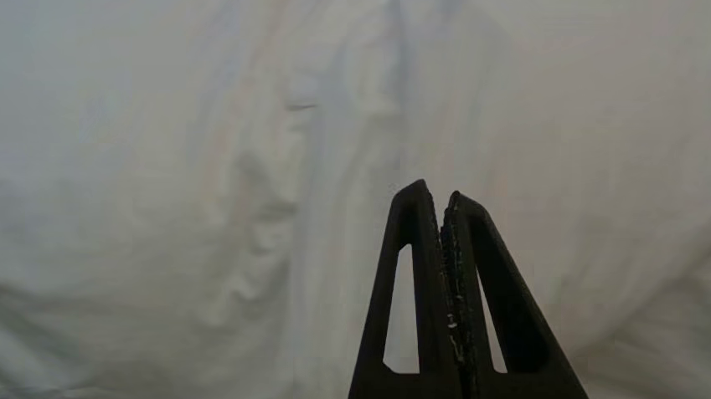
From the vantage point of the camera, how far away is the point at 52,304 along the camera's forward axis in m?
0.362

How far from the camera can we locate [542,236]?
27.4 centimetres

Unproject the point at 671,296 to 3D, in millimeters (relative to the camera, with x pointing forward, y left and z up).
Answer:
(340, -213, -65)

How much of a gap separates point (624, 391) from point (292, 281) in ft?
0.924

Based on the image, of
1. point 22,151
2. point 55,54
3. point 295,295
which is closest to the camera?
point 295,295

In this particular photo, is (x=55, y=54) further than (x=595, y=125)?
Yes

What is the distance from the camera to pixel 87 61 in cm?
42.0

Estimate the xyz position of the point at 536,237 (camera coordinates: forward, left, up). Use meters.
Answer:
(0.274, -0.095, -0.020)

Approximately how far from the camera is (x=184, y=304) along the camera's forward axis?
1.157 feet

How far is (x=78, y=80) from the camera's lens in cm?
40.9

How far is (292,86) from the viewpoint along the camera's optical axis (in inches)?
14.27

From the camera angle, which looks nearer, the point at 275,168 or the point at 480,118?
the point at 480,118

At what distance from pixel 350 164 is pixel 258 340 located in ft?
0.448

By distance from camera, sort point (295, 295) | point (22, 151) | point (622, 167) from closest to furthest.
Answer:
point (622, 167) → point (295, 295) → point (22, 151)

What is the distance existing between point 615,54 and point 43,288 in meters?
0.374

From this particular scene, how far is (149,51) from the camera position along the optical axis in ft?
1.371

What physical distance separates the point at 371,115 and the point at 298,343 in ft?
0.449

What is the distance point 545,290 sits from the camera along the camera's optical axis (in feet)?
0.901

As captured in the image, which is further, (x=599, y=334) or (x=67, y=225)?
(x=67, y=225)

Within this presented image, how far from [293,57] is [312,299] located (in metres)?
0.171

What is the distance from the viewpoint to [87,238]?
14.09 inches

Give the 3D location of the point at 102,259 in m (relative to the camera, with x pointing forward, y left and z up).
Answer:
(0.354, 0.159, -0.039)

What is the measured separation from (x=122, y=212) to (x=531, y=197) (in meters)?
0.253
